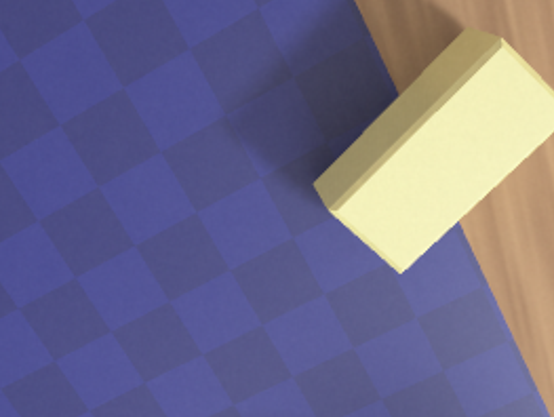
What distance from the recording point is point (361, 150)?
0.196 meters

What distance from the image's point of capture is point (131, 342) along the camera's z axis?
0.703 feet

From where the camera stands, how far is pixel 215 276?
0.212 meters

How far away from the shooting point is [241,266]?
0.694ft

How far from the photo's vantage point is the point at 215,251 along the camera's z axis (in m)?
0.209
